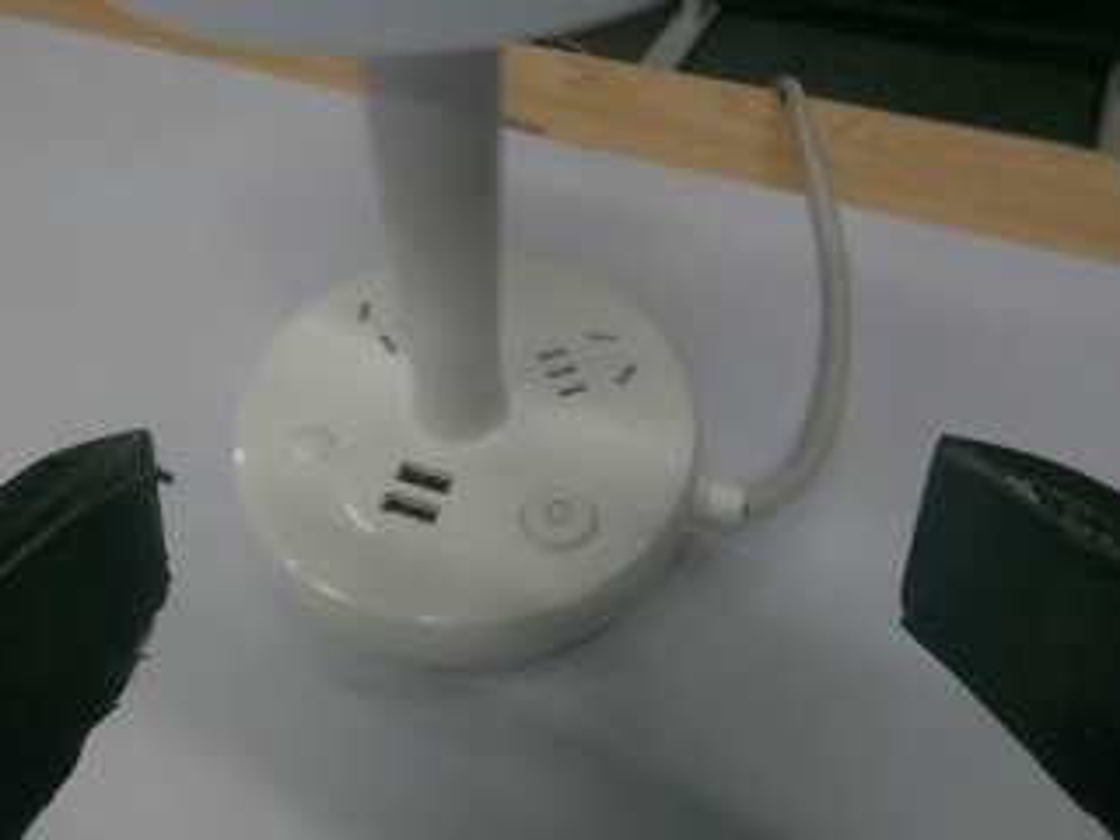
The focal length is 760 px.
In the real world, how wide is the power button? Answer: 1.6 cm
